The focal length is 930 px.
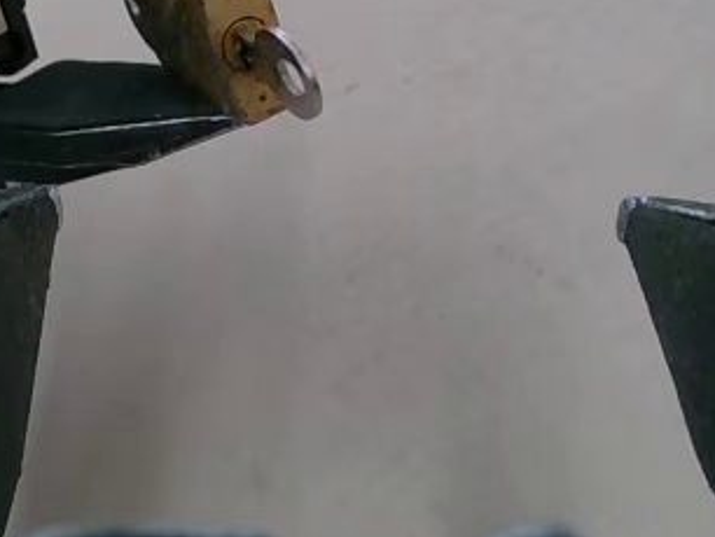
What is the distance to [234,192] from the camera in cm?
25.6

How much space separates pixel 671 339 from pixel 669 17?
6.61 inches

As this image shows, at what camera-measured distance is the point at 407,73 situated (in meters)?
0.26

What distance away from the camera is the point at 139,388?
0.743ft

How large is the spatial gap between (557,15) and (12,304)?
205mm

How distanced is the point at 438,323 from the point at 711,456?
4.72 inches

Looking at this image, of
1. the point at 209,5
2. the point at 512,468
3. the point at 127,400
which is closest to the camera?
the point at 209,5

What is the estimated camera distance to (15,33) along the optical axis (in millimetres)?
171

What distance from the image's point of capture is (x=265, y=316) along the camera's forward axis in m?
0.23

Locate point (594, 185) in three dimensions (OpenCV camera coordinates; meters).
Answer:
(0.055, -0.020, 0.218)

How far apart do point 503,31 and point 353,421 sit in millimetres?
121

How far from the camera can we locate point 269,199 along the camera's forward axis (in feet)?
0.82

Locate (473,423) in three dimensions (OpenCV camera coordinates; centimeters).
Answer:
(2.3, 3.1, 19.4)

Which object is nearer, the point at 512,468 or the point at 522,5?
the point at 512,468

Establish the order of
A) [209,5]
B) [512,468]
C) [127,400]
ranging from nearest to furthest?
[209,5] → [512,468] → [127,400]

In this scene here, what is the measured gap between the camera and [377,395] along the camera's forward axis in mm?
205

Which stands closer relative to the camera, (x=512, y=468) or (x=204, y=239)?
(x=512, y=468)

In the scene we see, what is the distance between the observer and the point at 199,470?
208mm

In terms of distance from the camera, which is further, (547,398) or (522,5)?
(522,5)

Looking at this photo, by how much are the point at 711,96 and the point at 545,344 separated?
7.5cm

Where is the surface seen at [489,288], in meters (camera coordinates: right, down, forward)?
(0.029, 0.004, 0.211)

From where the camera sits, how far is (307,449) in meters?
0.20
